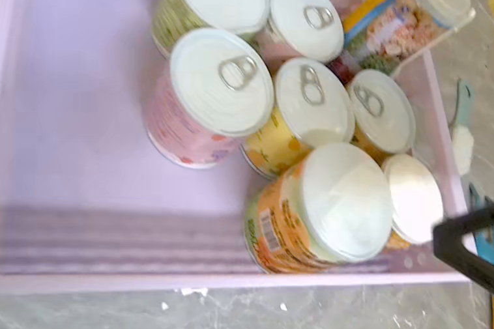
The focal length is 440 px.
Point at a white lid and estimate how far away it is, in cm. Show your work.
Position in the image: (219, 75)
Endpoints: (189, 32), (254, 131)
Apparent size = √((254 − 189)² + (131 − 32)²) = 118 px
Physical size ≈ 7.5 cm
Depth = focal length × physical size / apparent size = 440 × 7.5 / 118 = 28.0 cm
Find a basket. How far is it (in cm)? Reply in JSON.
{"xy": [72, 208], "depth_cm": 27.2}
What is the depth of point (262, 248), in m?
0.313
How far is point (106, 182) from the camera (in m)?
0.289
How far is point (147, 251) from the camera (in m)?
0.289
